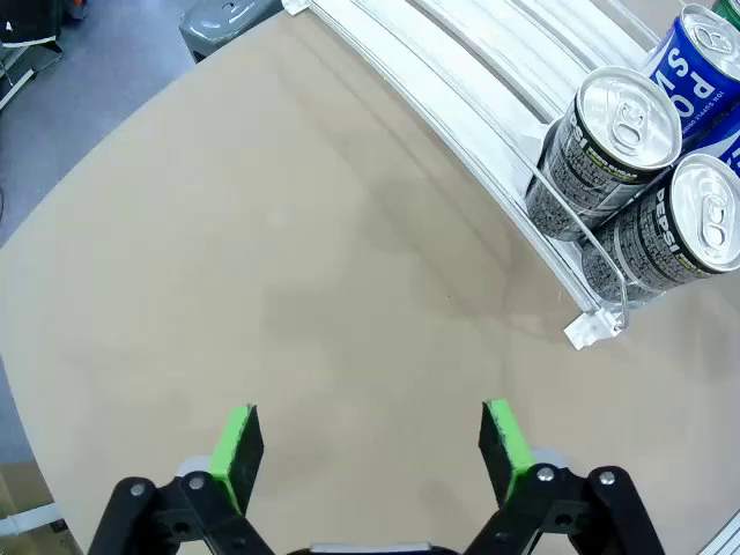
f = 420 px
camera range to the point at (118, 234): 12 inches
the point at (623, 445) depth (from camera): 9 inches
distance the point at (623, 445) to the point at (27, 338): 20 inches
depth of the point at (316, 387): 10 inches
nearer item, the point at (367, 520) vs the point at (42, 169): The point at (367, 520)
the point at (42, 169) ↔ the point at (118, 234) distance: 69 inches
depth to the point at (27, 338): 12 inches
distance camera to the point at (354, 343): 10 inches
